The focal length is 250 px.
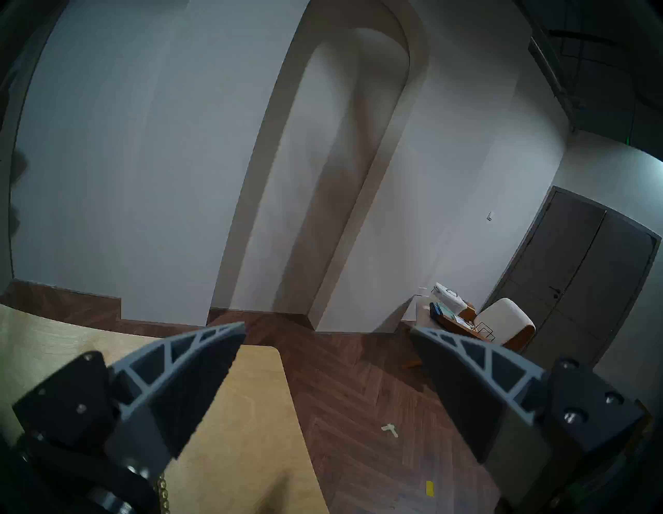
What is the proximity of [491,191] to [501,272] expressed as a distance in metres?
1.22

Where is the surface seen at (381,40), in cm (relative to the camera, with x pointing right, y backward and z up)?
(31.9, -133.2, 130.0)

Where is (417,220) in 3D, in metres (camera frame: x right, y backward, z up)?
(0.651, -1.805, 0.259)

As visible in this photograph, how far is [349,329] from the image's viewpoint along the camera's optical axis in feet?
6.64

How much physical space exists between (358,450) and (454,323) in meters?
1.02

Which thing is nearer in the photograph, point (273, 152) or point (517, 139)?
point (273, 152)

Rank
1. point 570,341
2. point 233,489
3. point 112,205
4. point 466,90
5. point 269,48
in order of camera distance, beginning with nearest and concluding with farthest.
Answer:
1. point 233,489
2. point 269,48
3. point 112,205
4. point 466,90
5. point 570,341

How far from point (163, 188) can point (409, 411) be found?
1.85 meters

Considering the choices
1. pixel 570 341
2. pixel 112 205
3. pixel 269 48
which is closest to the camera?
pixel 269 48

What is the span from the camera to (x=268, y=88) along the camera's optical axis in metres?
1.09

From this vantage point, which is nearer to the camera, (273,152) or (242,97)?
(242,97)

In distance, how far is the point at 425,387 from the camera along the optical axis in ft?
5.67

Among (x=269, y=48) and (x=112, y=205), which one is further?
(x=112, y=205)

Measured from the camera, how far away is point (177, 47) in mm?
865

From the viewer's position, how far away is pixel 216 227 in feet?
4.23

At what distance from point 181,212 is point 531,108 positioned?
3.10 m

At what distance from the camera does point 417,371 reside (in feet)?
6.16

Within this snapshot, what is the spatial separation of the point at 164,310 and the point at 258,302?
2.032 ft

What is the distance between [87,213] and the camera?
1.11 meters

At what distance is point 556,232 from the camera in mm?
2428

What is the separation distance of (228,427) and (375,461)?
3.624 ft

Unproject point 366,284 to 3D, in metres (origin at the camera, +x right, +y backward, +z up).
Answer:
(0.287, -1.879, -0.209)

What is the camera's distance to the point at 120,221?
3.945ft
